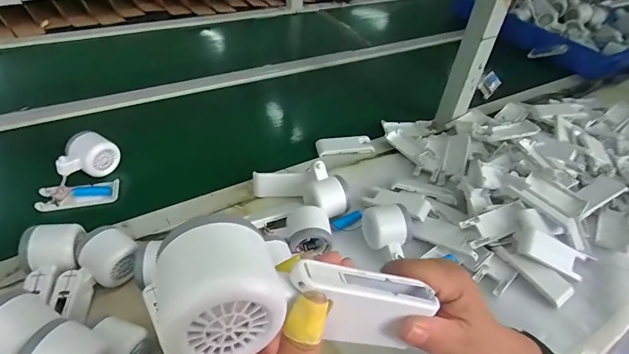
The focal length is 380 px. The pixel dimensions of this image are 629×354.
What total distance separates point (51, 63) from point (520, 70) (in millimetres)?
1529

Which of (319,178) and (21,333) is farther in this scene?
(319,178)

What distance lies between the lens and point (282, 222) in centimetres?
51.9

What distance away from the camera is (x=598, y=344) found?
45.4 centimetres

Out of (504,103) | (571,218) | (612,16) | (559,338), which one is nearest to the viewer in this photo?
(559,338)

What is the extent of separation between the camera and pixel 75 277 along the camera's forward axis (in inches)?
16.53

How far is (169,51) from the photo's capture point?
1246 mm

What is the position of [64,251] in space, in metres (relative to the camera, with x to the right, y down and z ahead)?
(-0.290, 0.086, 0.440)

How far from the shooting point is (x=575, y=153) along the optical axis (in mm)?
641

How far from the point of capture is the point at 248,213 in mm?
545

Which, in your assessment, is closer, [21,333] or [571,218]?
[21,333]

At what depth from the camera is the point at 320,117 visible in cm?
114.0

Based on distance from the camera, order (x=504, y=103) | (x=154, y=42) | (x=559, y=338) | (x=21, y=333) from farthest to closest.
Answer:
(x=154, y=42) > (x=504, y=103) > (x=559, y=338) > (x=21, y=333)

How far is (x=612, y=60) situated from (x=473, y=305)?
1158 mm

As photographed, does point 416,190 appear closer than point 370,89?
Yes

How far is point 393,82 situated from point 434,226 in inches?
16.05

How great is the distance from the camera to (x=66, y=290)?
40.9 cm

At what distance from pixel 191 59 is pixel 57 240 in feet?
3.087

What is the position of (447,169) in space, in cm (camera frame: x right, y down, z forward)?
(22.6, -1.4, 64.3)

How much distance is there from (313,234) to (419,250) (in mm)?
164

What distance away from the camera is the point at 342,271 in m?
0.226

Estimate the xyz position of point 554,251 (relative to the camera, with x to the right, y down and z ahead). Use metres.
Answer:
(0.319, 0.100, 0.504)

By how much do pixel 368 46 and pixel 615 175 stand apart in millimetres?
638
